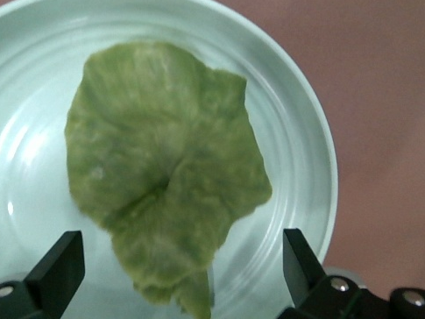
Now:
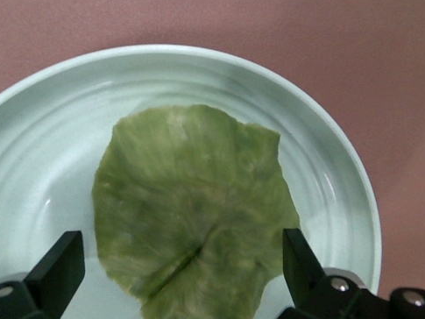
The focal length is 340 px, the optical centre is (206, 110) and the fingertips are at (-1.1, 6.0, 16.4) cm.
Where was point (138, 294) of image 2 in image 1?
[109, 227]
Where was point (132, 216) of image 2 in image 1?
[103, 153]
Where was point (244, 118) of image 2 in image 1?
[212, 63]
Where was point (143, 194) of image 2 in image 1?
[112, 130]
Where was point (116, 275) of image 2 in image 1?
[89, 210]
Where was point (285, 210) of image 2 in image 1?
[248, 150]
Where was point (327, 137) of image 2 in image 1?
[291, 84]
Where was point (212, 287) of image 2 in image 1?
[177, 218]
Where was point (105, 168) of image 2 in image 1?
[77, 108]
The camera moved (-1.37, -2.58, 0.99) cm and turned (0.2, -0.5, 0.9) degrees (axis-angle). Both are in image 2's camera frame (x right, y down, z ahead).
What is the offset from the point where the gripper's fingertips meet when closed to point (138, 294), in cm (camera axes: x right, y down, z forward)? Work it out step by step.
In image 1: (109, 227)
Lens distortion: small
Without the rotation = (109, 227) rotated by (-0.2, 0.5, -0.9) degrees = (114, 230)
Shift in y = 230 − 294 = -64 px
Pixels from centre = 230 − 110 = 120 px
Depth = (focal length × move down − pixels from centre × move ahead) / shift = (340 × (-2.58) − 120 × 0.99) / (-64) = (-877.2 − 118.8) / (-64) = -996 / (-64) = 15.6 cm
Right of the camera ≈ -3.1 cm
Down from the camera ≈ 8.6 cm
From the fingertips = (right, down, depth) − fingertips = (-3.1, 8.6, 15.6) − (-1.1, 6.0, 16.4) = (-2.0, 2.6, -0.8) cm
Between the fingers? no
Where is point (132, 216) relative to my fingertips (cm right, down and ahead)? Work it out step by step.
In image 1: (103, 153)
Lens distortion: small
Without the rotation = (103, 153) rotated by (-0.2, 0.5, -0.9) degrees = (107, 156)
Shift in y = 156 − 216 = -60 px
Pixels from centre = 156 − 110 = 46 px
Depth = (focal length × move down − pixels from centre × move ahead) / shift = (340 × (-2.58) − 46 × 0.99) / (-60) = (-877.2 − 45.54) / (-60) = -922.74 / (-60) = 15.4 cm
Right of the camera = (x − centre x) × depth / focal length = (132 − 206) × 15.4 / 340 = -3.4 cm
Down from the camera = (y − centre y) × depth / focal length = (216 − 110) × 15.4 / 340 = 4.8 cm
From the fingertips = (right, down, depth) − fingertips = (-3.4, 4.8, 15.4) − (-1.1, 6.0, 16.4) = (-2.3, -1.2, -1.0) cm
Between the fingers? maybe
